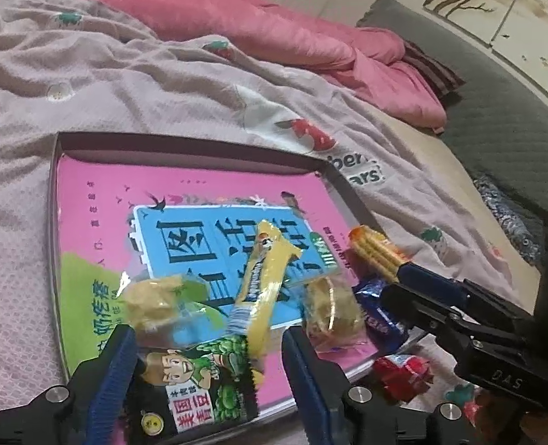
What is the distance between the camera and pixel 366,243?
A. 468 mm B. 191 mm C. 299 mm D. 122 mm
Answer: C
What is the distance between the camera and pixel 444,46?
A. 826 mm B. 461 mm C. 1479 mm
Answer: C
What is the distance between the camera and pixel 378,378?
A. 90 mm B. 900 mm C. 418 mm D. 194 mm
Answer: D
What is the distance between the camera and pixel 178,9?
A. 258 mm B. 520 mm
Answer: B
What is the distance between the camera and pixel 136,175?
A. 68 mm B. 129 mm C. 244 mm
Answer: C
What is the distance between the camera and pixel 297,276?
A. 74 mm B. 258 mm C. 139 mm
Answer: B
